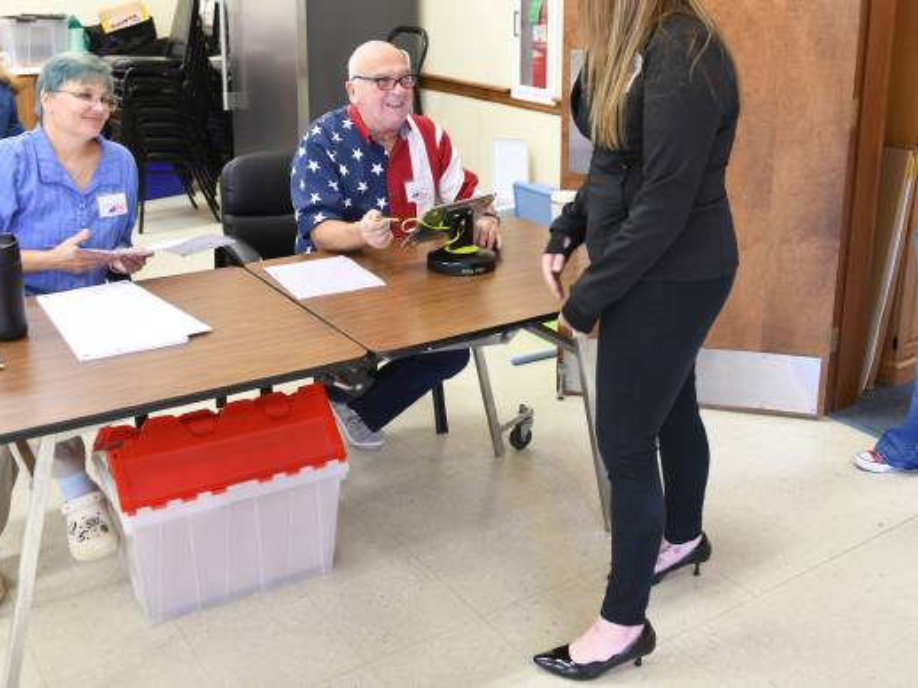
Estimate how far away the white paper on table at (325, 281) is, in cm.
250.8
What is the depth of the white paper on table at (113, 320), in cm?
218.2
